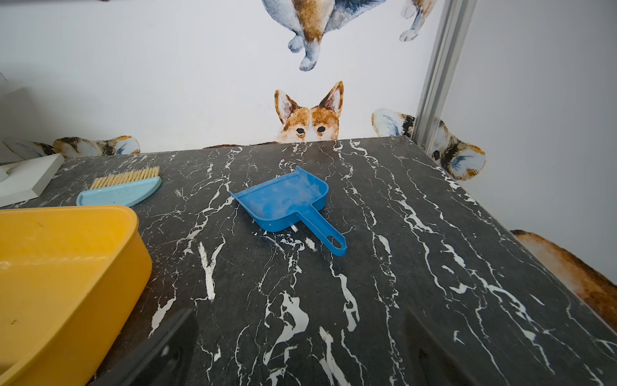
### How far laterally do the gripper fingers have to travel to be aligned with the yellow storage box @ (76, 263)? I need it in inches. Reply in plain English.
Probably 10 inches to the left.

### What direction, left or right, puts the gripper in line with the blue dustpan @ (286, 200)? Reply in plain English.
That's left.

### How far are the tips of the gripper jaws from the light blue brush @ (125, 189)? I need it in inches. Reply in plain English.
The fingertips are 16 inches from the light blue brush @ (125, 189).

### How far is it, along the gripper's heading, from the fingertips to the blue dustpan @ (286, 200)? I need it in inches. Reply in plain English.
Around 9 inches to go.

### fingertips to the yellow storage box @ (76, 263), forward component along the approach axis only? I need it in inches. Reply in plain English.
5 inches ahead.

